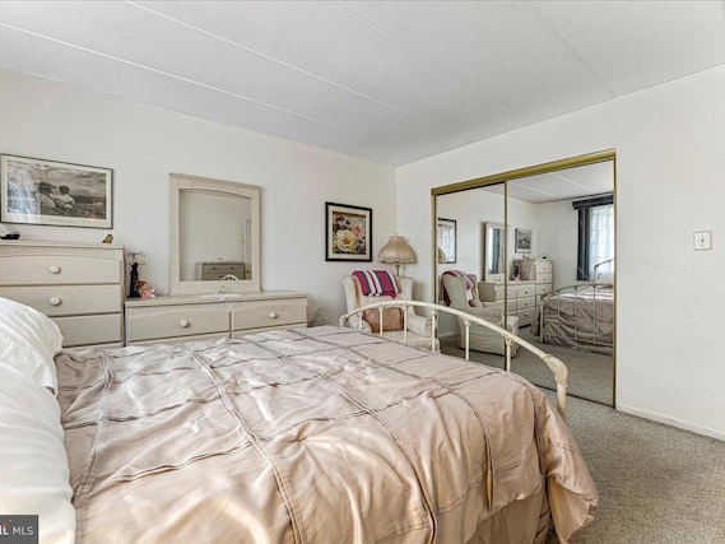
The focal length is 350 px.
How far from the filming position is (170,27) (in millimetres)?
1947

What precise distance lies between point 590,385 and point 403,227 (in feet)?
8.67

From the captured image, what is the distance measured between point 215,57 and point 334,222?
2094 mm

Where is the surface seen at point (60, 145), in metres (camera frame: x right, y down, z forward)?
(-2.21, -0.92, 2.55)

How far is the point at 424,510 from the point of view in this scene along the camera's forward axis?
0.84 metres

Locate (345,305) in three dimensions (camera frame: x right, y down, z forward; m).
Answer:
(-0.20, 0.39, 4.14)

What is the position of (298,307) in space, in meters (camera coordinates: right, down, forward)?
(-0.59, 0.33, 3.27)

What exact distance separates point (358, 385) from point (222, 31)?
6.73 ft

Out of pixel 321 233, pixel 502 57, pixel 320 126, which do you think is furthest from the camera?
pixel 321 233

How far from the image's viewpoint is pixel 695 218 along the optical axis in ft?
7.98

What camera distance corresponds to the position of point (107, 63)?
7.50 feet

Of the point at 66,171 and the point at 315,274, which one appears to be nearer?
the point at 66,171

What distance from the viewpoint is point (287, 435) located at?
88 cm

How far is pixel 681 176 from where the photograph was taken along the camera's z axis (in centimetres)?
249

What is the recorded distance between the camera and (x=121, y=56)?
221 centimetres

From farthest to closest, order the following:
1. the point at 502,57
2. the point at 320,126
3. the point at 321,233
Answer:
the point at 321,233 > the point at 320,126 > the point at 502,57

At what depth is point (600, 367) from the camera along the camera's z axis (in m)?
2.94

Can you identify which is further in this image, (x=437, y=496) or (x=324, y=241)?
(x=324, y=241)

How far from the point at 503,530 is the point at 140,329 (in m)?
2.49

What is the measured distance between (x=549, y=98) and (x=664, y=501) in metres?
2.68

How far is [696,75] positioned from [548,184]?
3.77ft

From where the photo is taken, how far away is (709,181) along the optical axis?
7.79 ft

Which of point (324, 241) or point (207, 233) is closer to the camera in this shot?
point (207, 233)
